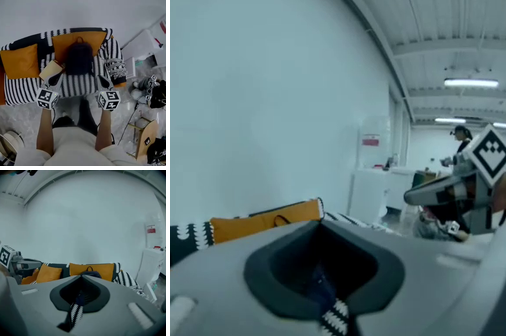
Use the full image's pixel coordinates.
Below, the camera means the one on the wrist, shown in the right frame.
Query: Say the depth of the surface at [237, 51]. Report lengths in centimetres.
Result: 36.3 cm
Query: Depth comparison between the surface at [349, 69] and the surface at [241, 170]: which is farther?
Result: The surface at [349, 69]
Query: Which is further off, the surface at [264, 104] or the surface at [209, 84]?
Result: The surface at [264, 104]
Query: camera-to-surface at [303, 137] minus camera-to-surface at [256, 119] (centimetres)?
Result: 26.2 cm
